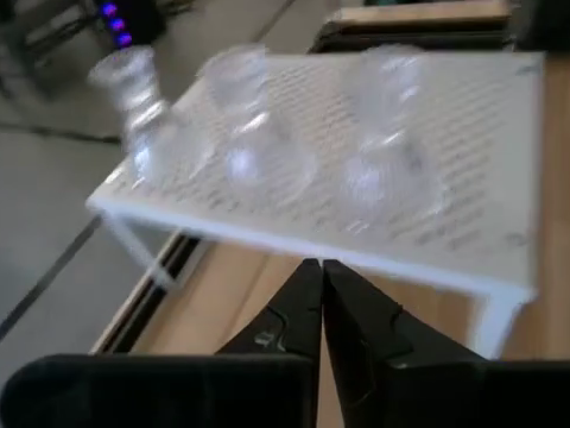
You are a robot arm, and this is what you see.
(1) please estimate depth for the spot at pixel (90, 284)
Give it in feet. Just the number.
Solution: 5.3
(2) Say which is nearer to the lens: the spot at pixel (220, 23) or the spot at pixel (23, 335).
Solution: spot at pixel (23, 335)
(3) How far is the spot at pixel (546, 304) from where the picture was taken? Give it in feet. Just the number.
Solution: 1.1
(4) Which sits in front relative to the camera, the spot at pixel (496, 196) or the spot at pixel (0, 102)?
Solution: spot at pixel (496, 196)
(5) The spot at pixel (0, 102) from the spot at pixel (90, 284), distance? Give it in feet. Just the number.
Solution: 7.6
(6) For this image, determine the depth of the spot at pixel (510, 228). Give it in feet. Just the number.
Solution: 0.7
